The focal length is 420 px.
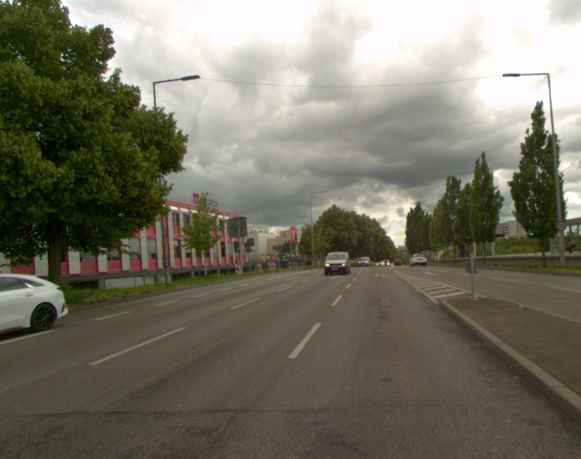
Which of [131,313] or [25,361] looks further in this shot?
[131,313]

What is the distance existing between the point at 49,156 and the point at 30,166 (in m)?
2.94

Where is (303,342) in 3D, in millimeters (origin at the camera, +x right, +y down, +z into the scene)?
(334, 2123, 7874)

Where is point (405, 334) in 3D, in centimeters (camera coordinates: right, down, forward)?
(231, 206, 788)

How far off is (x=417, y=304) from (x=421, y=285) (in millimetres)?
6600

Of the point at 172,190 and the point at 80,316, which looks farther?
the point at 172,190

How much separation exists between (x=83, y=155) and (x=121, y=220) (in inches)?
221

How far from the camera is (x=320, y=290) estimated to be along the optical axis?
60.9 feet

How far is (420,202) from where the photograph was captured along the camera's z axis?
7273 cm

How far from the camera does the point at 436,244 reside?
55763 mm

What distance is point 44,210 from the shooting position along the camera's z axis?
15.2 metres

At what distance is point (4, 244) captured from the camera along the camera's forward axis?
53.8ft

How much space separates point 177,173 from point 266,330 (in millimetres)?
12426

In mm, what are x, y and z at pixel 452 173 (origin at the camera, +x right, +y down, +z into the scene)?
(18911, -6480, 46159)

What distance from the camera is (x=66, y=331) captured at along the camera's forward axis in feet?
37.6

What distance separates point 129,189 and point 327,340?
1167 cm

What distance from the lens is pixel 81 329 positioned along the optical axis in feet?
37.3

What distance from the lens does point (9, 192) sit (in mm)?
13897

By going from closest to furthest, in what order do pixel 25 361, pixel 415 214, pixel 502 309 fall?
pixel 25 361
pixel 502 309
pixel 415 214

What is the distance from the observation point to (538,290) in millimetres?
13491

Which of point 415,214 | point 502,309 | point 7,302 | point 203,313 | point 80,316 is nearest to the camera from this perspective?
point 502,309

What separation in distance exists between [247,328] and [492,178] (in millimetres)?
31924
